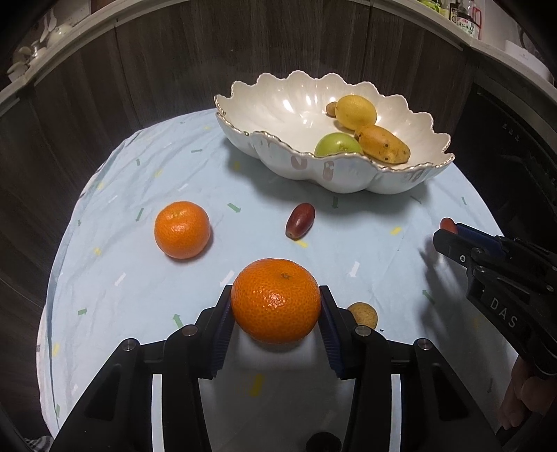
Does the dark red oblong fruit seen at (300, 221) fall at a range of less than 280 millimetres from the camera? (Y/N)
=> Y
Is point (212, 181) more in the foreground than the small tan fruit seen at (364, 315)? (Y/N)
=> N
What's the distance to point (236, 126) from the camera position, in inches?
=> 8.4 inches
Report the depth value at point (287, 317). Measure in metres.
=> 0.088 metres
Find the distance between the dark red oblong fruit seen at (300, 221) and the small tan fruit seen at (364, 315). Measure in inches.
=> 3.4 inches
